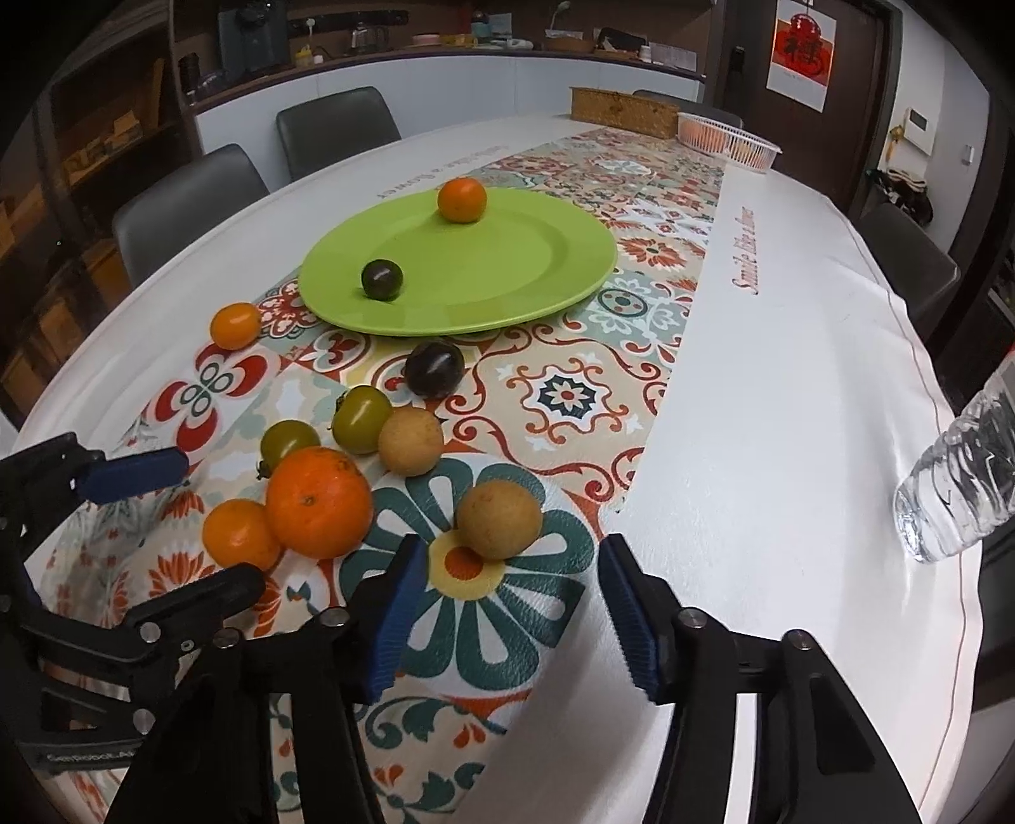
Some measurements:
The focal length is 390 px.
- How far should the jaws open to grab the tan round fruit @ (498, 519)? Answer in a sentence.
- The true width of the tan round fruit @ (498, 519) is 2.9 centimetres.
